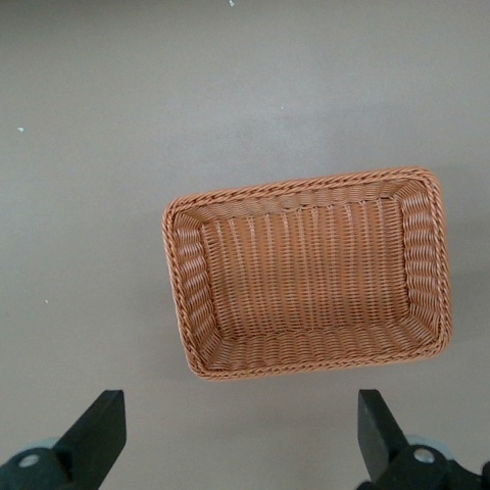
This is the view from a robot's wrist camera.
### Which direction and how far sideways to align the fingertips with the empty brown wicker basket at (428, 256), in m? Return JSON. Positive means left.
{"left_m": -0.216}

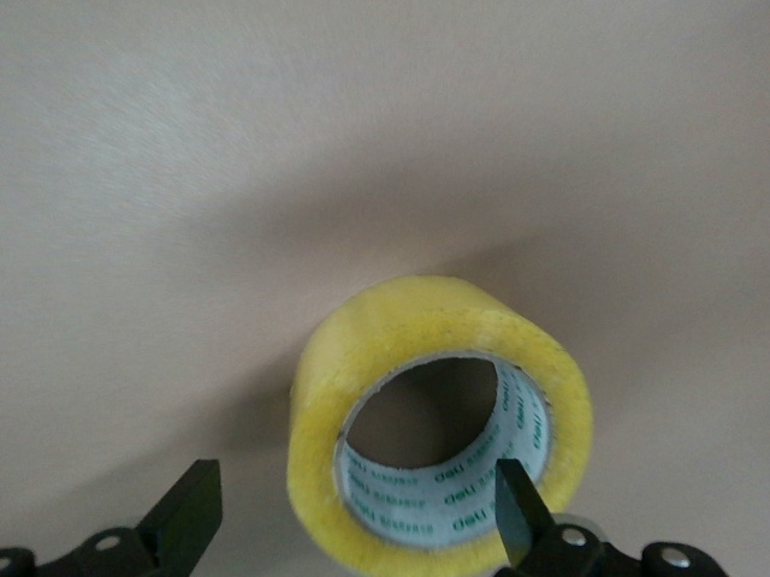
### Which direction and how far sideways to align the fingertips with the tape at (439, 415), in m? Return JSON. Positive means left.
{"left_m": -0.033}

